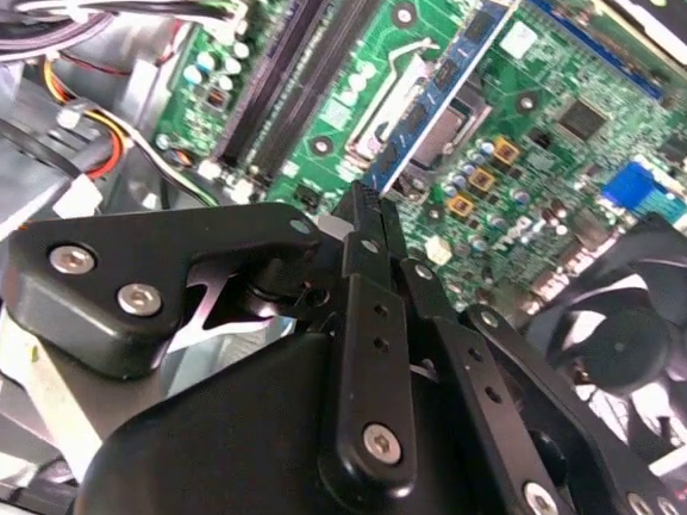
* **lens-to-black fan at (630, 334) distance:** 19.2 cm
* **extra camera distance the surface at (460, 256) compared to the surface at (614, 354):** 9.1 cm
* **the surface at (207, 398) z distance from camera:** 6.8 cm
* **camera depth of the surface at (460, 95):** 22.8 cm
* **closer to camera (the surface at (222, 47) vs the surface at (581, 486)):** the surface at (581, 486)
* **the surface at (556, 115) depth value:** 23.8 cm
